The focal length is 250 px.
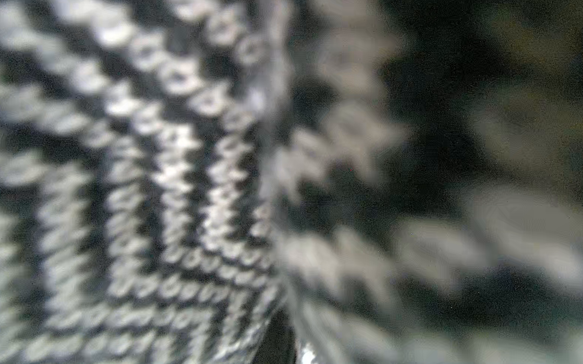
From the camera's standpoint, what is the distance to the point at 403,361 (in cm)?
4.3

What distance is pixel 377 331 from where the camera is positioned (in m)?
0.046

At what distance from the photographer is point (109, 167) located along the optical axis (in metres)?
0.050

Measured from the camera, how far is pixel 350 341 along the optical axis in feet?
0.171

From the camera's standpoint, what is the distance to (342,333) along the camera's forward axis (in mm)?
53

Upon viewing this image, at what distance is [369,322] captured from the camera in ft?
0.154
